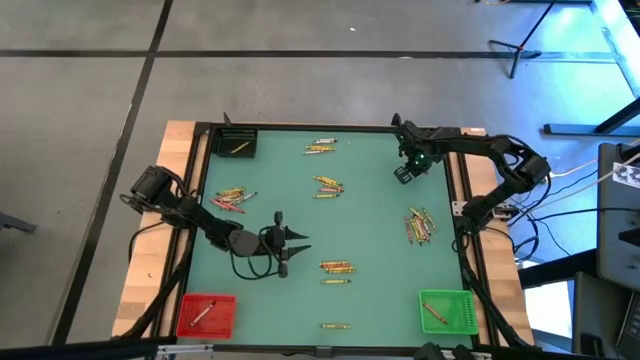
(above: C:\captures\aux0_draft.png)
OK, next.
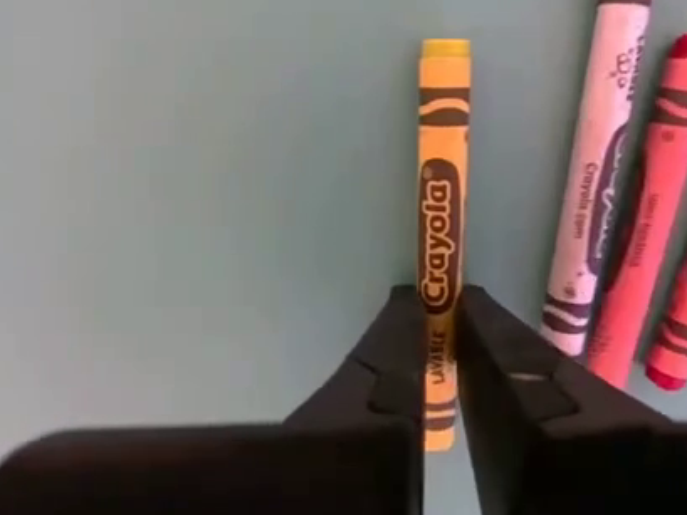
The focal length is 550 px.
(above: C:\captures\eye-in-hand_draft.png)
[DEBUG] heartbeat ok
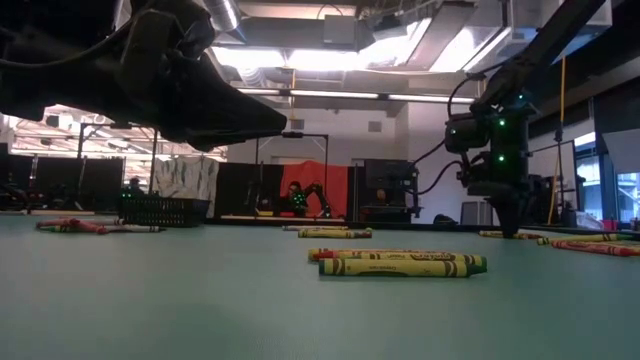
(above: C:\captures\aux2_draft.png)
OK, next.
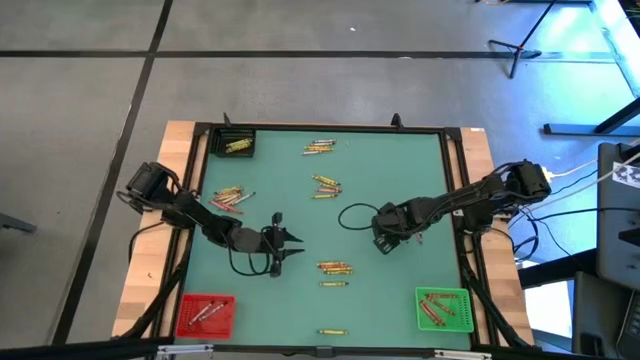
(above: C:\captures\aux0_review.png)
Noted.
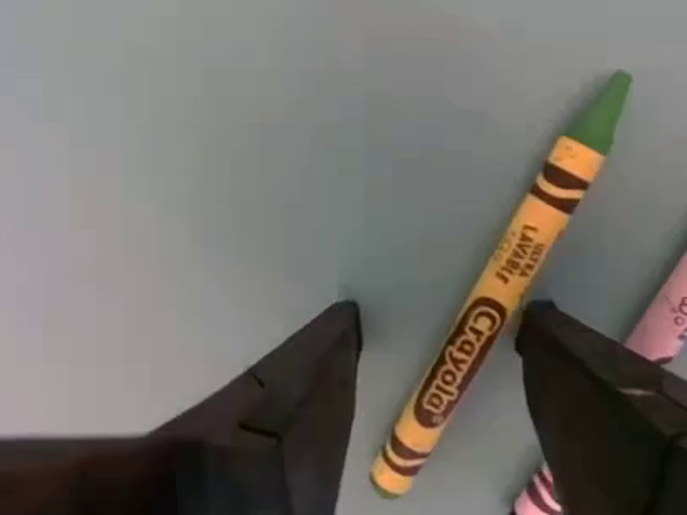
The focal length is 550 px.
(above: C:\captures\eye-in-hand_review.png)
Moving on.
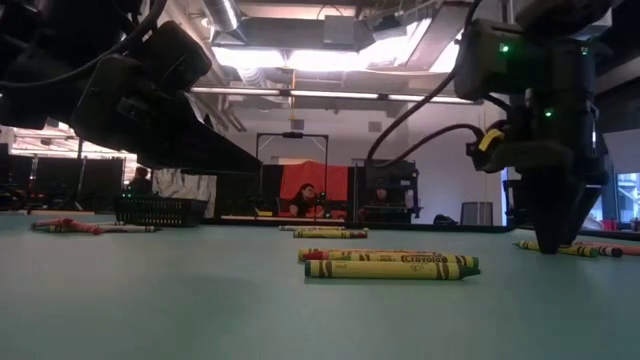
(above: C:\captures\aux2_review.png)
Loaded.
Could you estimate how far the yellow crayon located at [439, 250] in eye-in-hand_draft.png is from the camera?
96 mm
